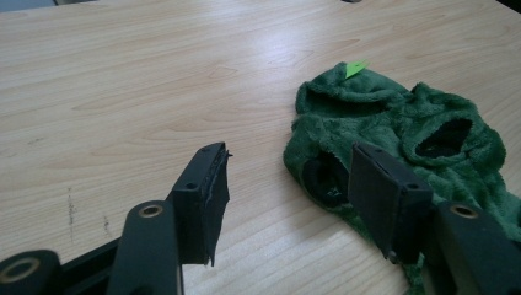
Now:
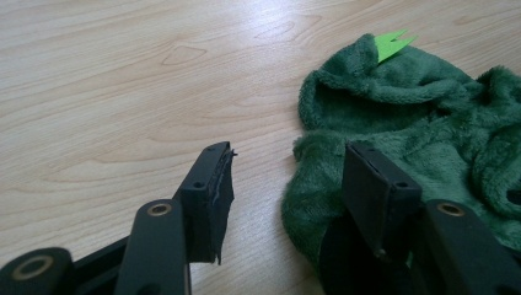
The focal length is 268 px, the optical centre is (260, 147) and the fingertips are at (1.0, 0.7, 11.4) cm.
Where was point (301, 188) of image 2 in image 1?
[295, 144]
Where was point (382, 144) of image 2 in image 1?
[345, 124]
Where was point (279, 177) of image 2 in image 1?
[282, 143]
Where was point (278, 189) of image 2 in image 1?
[281, 148]
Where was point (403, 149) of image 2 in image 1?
[359, 128]
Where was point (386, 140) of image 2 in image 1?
[348, 122]
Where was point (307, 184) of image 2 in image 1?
[298, 142]
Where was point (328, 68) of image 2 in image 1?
[315, 81]
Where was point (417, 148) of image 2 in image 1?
[368, 127]
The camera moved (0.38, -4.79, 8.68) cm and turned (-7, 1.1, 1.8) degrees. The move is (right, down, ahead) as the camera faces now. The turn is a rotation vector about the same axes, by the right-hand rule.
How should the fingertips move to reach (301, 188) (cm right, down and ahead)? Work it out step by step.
Match in image 1: (295, 144)
Lens distortion: small
With the camera's turn undone = (295, 144) rotated by (7, -1.1, -1.8) degrees = (289, 110)
Disparity in y = 110 - 188 = -78 px
Pixels from centre = 110 - 147 = -37 px
Depth = (focal length * move down - pixels from centre * move ahead) / disparity = (268 * (-4.79) - (-37) * 8.68) / (-78) = (-1283.72 - (-321.16)) / (-78) = -962.56 / (-78) = 12.3 cm
Right of the camera = (x - centre x) * depth / focal length = (301 - 260) * 12.3 / 268 = 1.9 cm
Down from the camera = (y - centre y) * depth / focal length = (188 - 147) * 12.3 / 268 = 1.9 cm
From the fingertips = (right, down, depth) - fingertips = (1.9, 1.9, 12.3) - (1.0, 0.7, 11.4) = (0.9, 1.2, 0.9) cm
Would closing now pinch that exact spot? maybe
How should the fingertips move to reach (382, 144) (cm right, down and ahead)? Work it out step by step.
Match in image 1: (345, 124)
Lens distortion: small
With the camera's turn undone = (345, 124) rotated by (7, -1.1, -1.8) degrees = (340, 88)
Disparity in y = 88 - 144 = -56 px
Pixels from centre = 88 - 147 = -59 px
Depth = (focal length * move down - pixels from centre * move ahead) / disparity = (268 * (-4.79) - (-59) * 8.68) / (-56) = (-1283.72 - (-512.12)) / (-56) = -771.6 / (-56) = 13.8 cm
Right of the camera = (x - centre x) * depth / focal length = (382 - 260) * 13.8 / 268 = 6.3 cm
Down from the camera = (y - centre y) * depth / focal length = (144 - 147) * 13.8 / 268 = -0.2 cm
From the fingertips = (right, down, depth) - fingertips = (6.3, -0.2, 13.8) - (1.0, 0.7, 11.4) = (5.3, -0.9, 2.4) cm
Would closing now pinch that exact spot? no
